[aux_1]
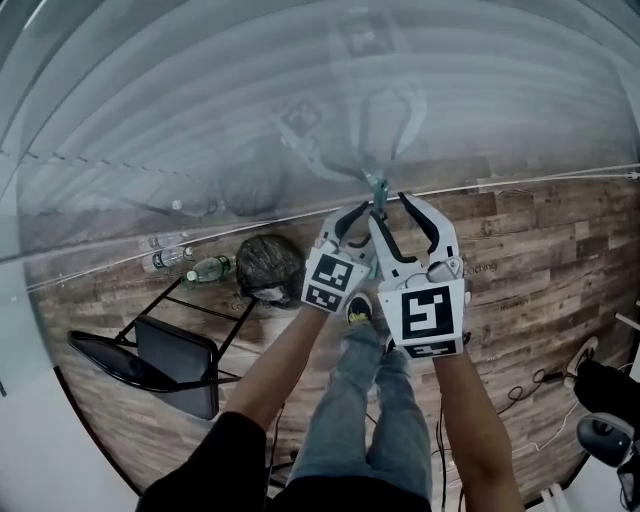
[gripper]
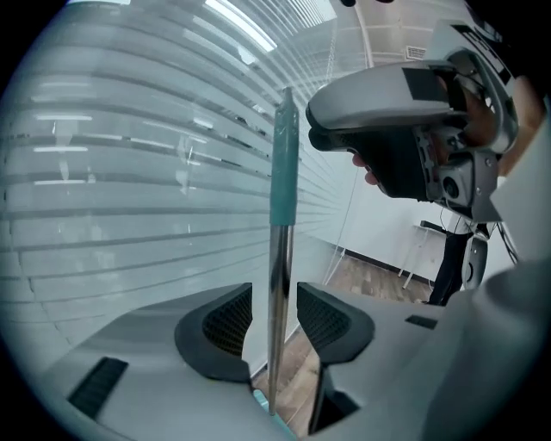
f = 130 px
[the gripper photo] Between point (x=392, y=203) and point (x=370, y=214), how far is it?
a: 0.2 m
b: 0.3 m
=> b
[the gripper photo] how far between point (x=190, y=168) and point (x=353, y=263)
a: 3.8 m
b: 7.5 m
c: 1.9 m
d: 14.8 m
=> c
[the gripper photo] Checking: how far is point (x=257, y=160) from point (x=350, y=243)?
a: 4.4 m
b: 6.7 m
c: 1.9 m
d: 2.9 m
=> c
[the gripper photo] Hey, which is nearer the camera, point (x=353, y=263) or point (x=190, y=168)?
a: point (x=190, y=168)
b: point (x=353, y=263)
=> a
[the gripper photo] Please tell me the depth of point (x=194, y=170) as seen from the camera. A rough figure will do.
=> 0.1 m
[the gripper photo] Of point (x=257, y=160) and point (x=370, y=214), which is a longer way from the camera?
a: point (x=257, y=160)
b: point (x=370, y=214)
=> b
